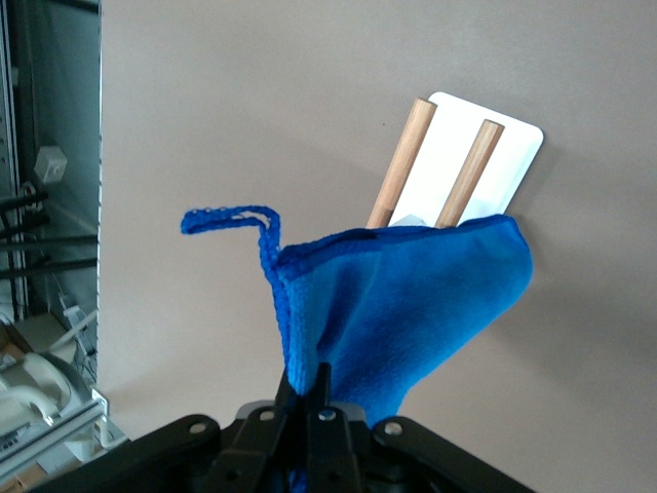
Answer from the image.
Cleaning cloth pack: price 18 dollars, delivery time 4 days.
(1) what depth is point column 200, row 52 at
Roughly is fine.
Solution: 495 mm
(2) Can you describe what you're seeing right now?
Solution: A black gripper is at a bright blue cloth with a looped cord, which partly covers a white rounded board and two wooden rods on a plain grey surface.
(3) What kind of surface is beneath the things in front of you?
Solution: A plain, light greyish tabletop.
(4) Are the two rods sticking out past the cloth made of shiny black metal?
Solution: No, they're light brown and look wooden.
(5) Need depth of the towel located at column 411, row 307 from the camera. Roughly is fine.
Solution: 184 mm
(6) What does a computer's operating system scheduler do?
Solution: It decides which tasks get to run on the processor and when.
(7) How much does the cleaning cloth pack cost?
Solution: It costs 18 dollars.
